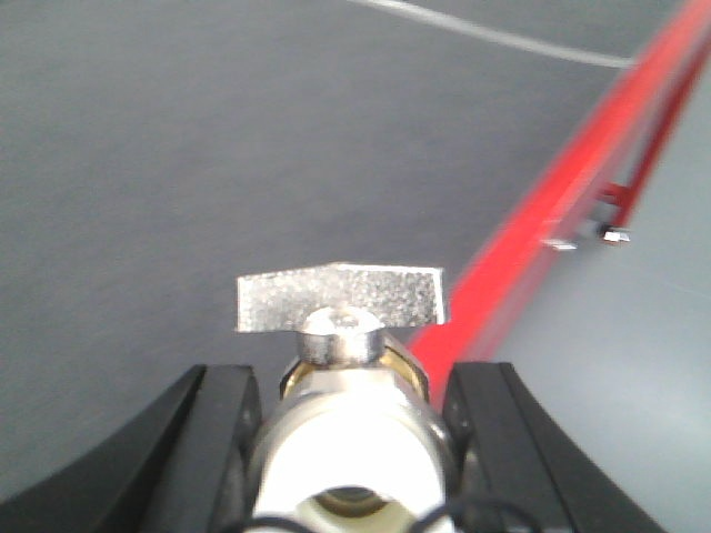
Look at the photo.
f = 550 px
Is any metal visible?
Yes, there is a shiny metal fitting with a flat handle.
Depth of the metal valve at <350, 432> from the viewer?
~9.3 centimetres
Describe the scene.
A metal valve with a flat handle sits between two dark gripper fingers in the foreground. Behind it is a dark grey surface with a red bar along its edge and a thin pale line near the top. A plain grey area lies beyond the red bar on the right.
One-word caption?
Valve
